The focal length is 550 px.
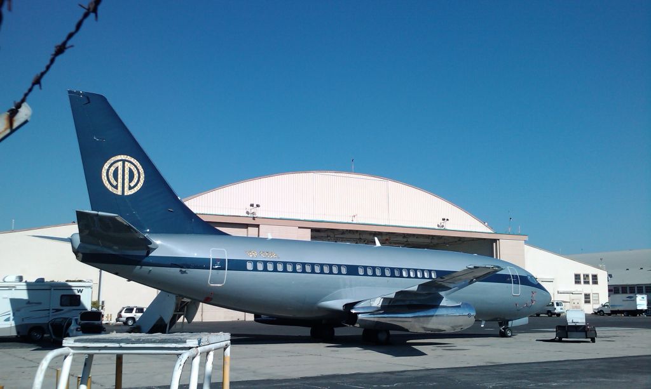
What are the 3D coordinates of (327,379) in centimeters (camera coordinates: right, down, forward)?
(3, 395, 1184)

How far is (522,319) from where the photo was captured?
2570cm

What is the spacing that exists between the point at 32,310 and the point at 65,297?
130cm

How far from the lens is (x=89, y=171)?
661 inches

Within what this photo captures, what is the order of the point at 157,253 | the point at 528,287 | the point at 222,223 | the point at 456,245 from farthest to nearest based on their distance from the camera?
1. the point at 456,245
2. the point at 222,223
3. the point at 528,287
4. the point at 157,253

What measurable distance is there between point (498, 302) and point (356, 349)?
843 cm

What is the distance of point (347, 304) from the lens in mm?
19906

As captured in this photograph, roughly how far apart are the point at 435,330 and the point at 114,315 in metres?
28.2

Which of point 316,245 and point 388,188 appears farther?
point 388,188

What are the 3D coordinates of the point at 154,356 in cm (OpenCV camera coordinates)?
(-496, 473, 1612)

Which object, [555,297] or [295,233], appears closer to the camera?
[295,233]

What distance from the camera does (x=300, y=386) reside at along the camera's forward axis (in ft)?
35.3

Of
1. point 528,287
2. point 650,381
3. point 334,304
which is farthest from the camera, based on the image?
point 528,287

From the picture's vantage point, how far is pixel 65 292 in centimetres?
2356

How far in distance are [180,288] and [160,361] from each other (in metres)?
2.75

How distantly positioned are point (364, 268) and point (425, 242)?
3156 centimetres

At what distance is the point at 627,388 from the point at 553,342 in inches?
467

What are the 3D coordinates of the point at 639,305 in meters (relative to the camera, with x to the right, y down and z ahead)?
(34.23, 12.14, 60.53)

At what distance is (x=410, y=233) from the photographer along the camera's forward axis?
45531mm

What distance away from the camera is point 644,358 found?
53.2 ft

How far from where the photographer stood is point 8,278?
25.2 m

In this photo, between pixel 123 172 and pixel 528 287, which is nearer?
pixel 123 172

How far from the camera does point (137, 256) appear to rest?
1647cm
